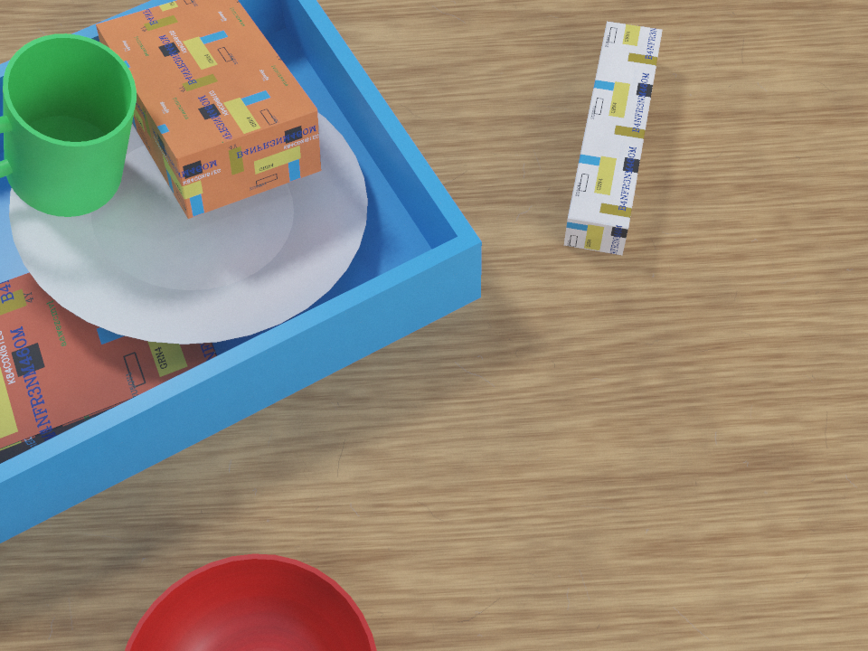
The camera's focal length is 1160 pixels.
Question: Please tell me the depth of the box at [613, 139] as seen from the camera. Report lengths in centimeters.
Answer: 82.3cm

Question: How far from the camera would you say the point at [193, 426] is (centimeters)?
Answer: 74.6cm

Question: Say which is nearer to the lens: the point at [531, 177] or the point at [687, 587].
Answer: The point at [687, 587]

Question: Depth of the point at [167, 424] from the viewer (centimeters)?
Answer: 72.6cm

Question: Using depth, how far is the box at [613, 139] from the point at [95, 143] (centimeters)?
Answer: 35.5cm

